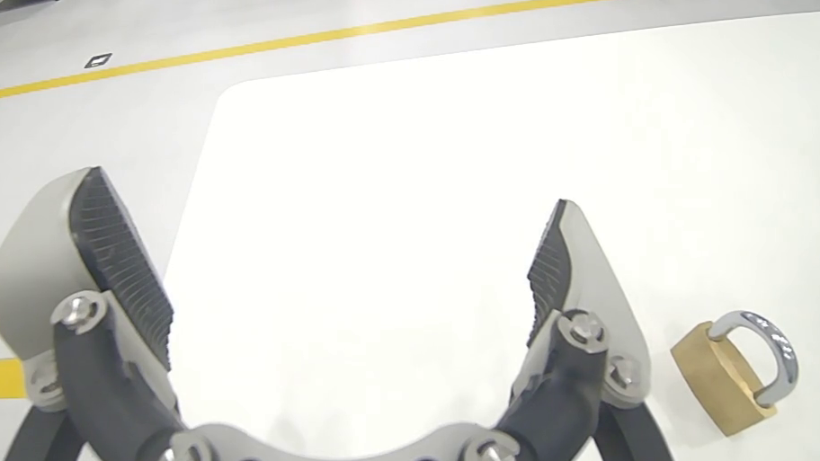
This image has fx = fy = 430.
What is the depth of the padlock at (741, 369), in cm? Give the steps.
True size ≈ 4.7 cm
Opposite edges: (713, 321), (770, 417)
Size in pixels = sqrt((770 - 713)^2 + (417 - 321)^2) = 112 px
Distance from the camera = focal length * true size / size in pixels = 430 * 4.7 / 112 = 18.0 cm
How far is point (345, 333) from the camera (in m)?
0.26
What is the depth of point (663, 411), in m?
0.21
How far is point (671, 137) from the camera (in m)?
0.33
